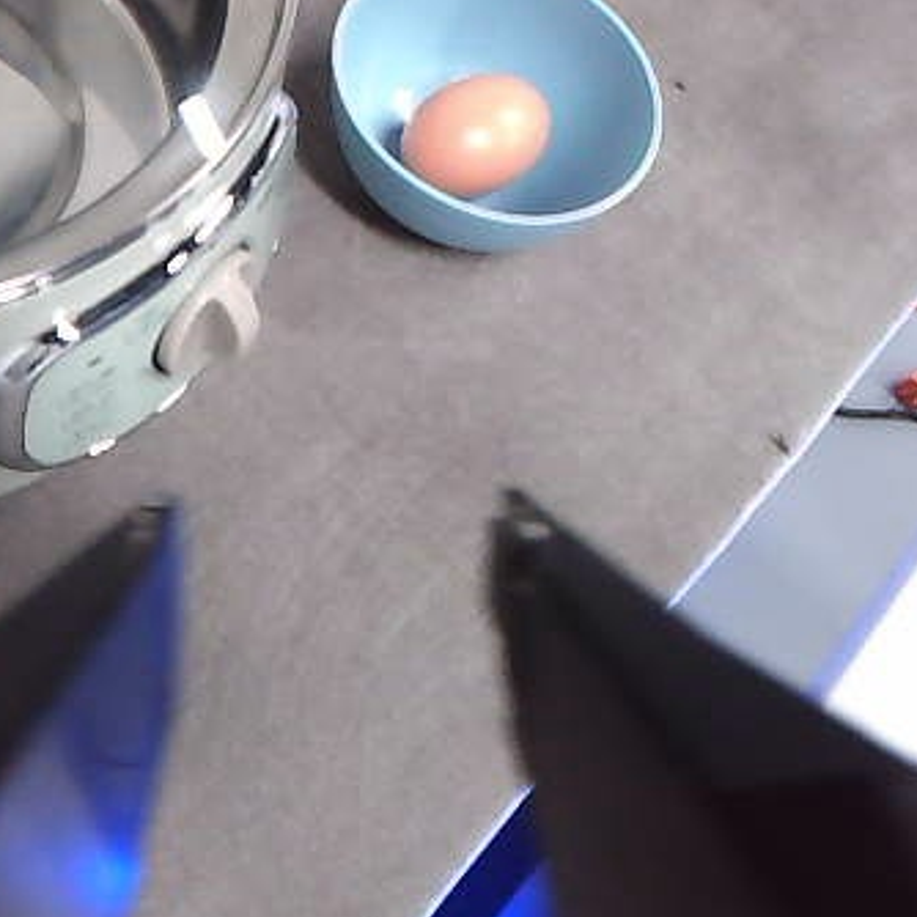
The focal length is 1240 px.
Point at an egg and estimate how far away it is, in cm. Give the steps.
Position in the image: (476, 135)
Edges: (428, 183), (529, 82)
Size in pixels = √((529 − 428)² + (183 − 82)²) = 143 px
Actual size ≈ 5.0 cm
Distance from the camera = focal length × actual size / size in pixels = 1240 × 5.0 / 143 = 43.4 cm
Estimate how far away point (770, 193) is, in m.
0.500
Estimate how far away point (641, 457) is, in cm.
43.1
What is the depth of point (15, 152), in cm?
40.0
